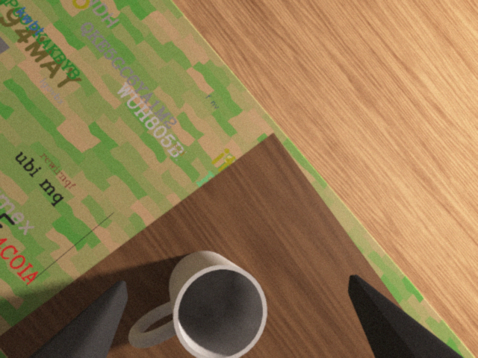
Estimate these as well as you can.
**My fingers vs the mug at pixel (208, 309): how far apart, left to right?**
Left by 2.6 centimeters

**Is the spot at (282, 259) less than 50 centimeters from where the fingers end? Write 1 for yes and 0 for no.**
1

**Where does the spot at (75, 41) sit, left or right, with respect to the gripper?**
Left

